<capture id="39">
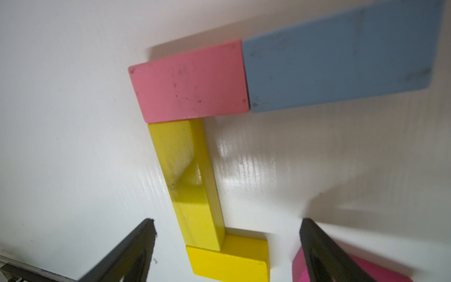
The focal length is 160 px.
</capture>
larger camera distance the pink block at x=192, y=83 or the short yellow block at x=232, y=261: short yellow block
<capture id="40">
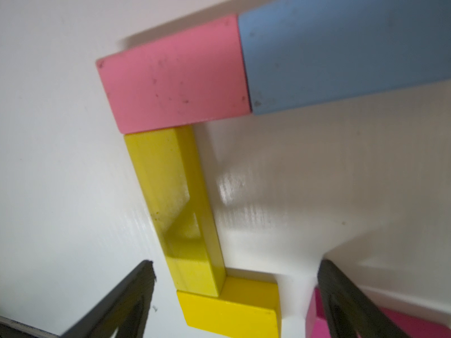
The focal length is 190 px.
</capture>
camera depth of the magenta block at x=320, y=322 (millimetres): 89
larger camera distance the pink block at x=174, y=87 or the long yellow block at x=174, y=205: long yellow block
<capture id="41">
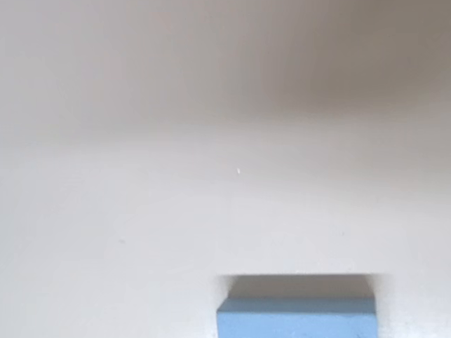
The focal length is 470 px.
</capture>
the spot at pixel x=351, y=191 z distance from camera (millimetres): 171
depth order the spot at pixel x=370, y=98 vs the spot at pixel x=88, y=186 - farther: spot at pixel x=88, y=186
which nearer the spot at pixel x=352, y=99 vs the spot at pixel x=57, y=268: spot at pixel x=352, y=99
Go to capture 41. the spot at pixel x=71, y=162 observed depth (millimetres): 199
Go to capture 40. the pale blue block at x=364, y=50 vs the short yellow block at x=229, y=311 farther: short yellow block
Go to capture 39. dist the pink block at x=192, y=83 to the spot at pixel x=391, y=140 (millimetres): 96
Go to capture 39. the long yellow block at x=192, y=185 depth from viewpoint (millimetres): 102
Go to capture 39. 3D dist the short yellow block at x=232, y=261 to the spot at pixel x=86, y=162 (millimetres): 139
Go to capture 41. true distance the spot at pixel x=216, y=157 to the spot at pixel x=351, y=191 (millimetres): 52
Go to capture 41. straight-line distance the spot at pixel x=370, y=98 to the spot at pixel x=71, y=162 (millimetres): 121
